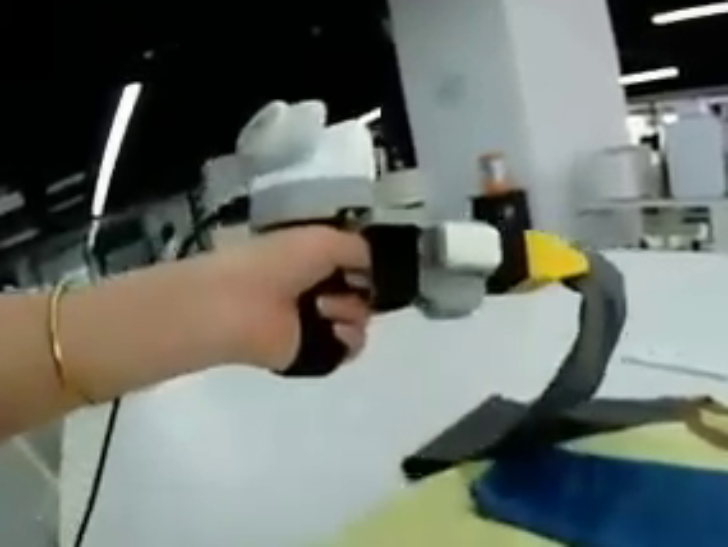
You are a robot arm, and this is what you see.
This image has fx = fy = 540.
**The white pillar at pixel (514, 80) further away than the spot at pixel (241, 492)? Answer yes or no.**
Yes.

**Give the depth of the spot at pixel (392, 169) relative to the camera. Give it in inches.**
153.2

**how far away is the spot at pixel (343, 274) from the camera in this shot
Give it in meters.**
0.257

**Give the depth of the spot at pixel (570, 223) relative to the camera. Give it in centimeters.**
286.7

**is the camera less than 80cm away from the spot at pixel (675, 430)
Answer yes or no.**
Yes.

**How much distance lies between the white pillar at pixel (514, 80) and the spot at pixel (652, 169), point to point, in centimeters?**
91.4

